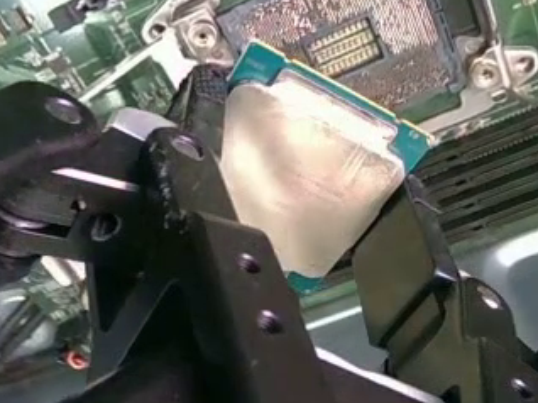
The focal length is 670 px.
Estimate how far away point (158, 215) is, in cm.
9.8
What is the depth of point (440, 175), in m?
0.22
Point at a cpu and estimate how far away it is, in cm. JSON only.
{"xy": [313, 170], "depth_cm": 14.4}
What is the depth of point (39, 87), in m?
0.10
